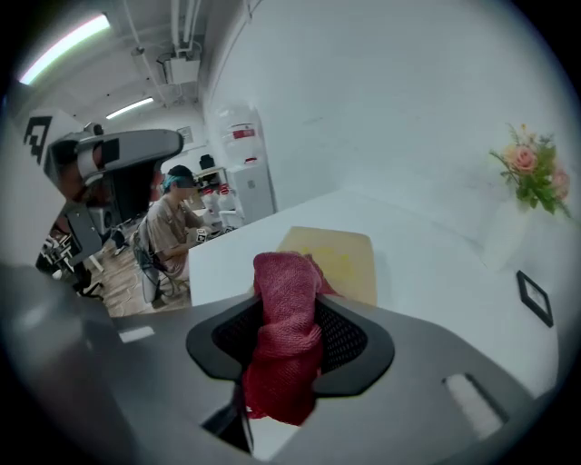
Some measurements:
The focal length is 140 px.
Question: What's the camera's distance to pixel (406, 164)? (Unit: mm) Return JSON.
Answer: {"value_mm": 310}

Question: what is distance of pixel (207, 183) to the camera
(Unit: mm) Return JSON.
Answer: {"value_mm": 3925}

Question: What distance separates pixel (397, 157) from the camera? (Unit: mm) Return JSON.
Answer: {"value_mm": 324}

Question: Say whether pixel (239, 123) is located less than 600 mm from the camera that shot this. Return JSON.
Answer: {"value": false}

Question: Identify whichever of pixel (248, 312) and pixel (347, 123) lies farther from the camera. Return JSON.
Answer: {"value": "pixel (347, 123)"}

